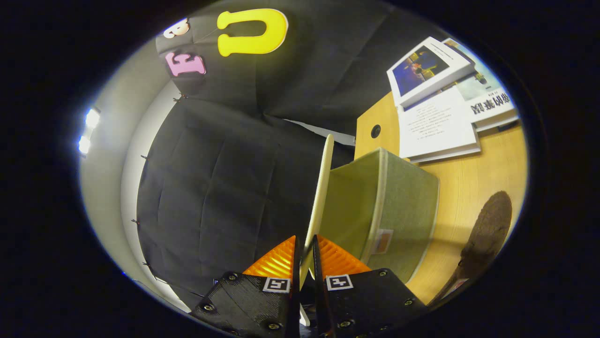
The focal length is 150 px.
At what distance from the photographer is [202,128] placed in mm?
911

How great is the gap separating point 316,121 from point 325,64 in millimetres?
472

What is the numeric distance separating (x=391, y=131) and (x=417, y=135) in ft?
0.707

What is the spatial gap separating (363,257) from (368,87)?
24.80 inches

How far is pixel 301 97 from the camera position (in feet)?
2.263

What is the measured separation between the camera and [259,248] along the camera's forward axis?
841mm

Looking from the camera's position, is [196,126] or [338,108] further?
[196,126]

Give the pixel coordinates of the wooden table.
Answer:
(473, 188)

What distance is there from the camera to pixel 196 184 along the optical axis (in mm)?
856

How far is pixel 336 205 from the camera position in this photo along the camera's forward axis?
353mm

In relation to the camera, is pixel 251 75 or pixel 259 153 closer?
pixel 251 75

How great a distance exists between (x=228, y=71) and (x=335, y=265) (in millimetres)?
936

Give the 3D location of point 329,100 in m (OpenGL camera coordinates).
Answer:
(0.115, 0.409, -0.653)

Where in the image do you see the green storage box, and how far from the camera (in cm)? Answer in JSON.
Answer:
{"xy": [398, 206], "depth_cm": 17.7}

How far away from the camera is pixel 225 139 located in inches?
36.43

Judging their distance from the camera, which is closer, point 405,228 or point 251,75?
point 405,228

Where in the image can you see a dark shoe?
[487, 230]

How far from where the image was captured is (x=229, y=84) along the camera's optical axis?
0.669 meters

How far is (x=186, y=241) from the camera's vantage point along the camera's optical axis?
2.492ft

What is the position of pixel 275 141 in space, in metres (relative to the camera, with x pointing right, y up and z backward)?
(-0.190, 0.248, -0.956)
